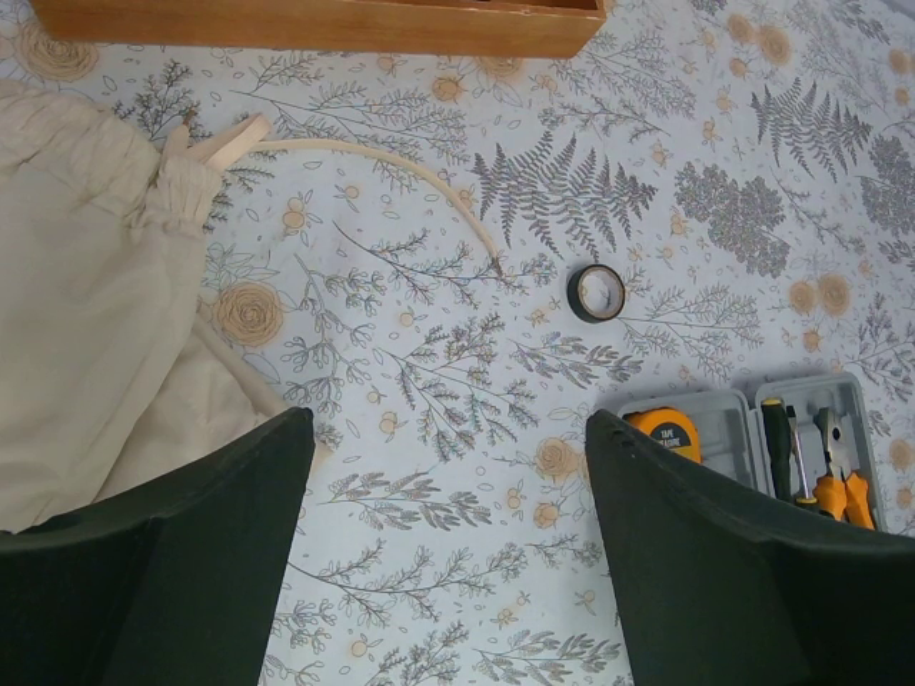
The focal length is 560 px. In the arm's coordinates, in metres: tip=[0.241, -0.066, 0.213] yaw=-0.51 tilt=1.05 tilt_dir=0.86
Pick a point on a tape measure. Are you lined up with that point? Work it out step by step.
Tape measure: at (665, 425)
Going straight down, the gripper lands at: (340, 424)
Error right in the image ≈ 0.221 m
Error up in the image ≈ 0.001 m
Image right, in the arm's axes = (cos(yaw), sin(yaw)) = (cos(-0.51), sin(-0.51)) = (0.873, -0.488)
Image up, in the arm's axes = (-sin(yaw), cos(yaw)) = (0.488, 0.873)
Move = error right × image right + error up × image up = 0.221 × (0.873, -0.488) + 0.001 × (0.488, 0.873) = (0.193, -0.107) m
Goal = tip + move = (0.241, -0.066) + (0.193, -0.107) = (0.434, -0.173) m
Distance to move = √(0.193² + (-0.107)²) = 0.221 m
Lined up (within 0.02 m)? 0.221 ≥ 0.02, so no
